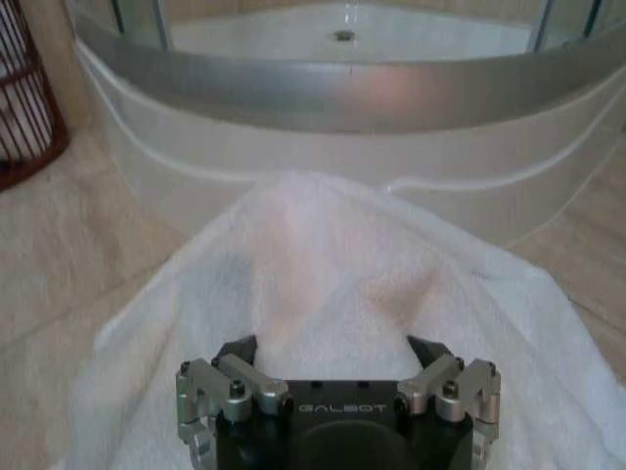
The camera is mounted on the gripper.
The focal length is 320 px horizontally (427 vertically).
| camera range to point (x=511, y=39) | 67.0 centimeters |
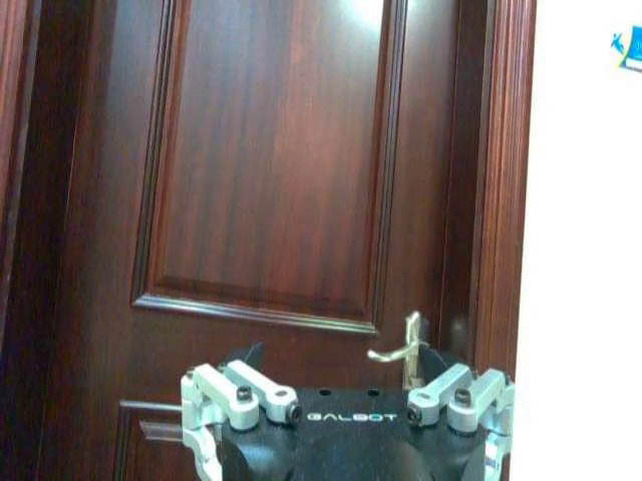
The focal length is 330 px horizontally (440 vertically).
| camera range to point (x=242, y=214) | 56.2 centimeters |
